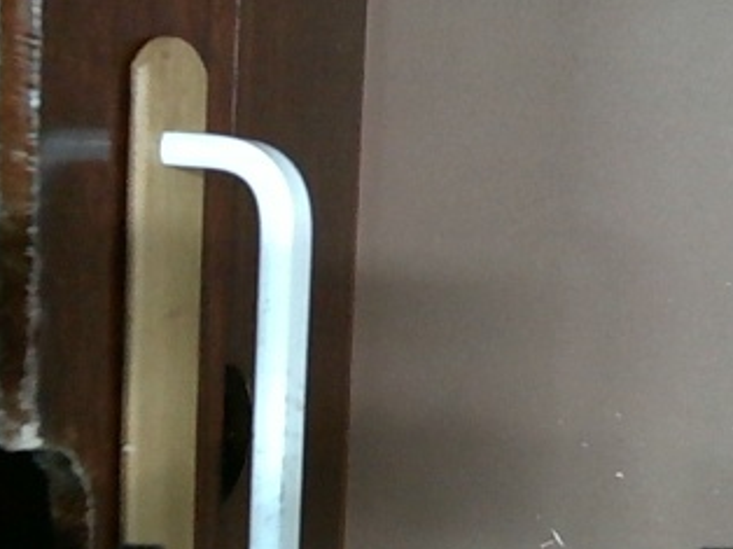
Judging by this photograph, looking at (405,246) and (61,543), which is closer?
(61,543)

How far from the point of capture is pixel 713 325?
315mm

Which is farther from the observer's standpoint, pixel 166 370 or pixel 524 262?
pixel 524 262

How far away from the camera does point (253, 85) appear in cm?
25.0

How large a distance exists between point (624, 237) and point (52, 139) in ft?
0.70

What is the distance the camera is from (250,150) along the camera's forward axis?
19.4cm

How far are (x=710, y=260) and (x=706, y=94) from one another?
5.9 cm

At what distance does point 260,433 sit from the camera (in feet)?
0.66

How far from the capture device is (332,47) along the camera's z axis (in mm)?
312

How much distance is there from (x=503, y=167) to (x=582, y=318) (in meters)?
0.06

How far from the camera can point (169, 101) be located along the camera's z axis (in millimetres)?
200

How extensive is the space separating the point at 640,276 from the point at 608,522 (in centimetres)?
9.4

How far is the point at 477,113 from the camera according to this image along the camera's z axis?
33.6 centimetres

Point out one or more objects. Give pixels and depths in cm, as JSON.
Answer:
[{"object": "handle", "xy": [276, 452], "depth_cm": 20.0}]

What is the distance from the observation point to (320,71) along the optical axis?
30.3 cm

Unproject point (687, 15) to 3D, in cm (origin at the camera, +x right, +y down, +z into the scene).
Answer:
(11.4, -9.2, 30.8)

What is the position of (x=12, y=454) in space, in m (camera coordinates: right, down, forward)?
(-0.065, 0.033, 0.178)
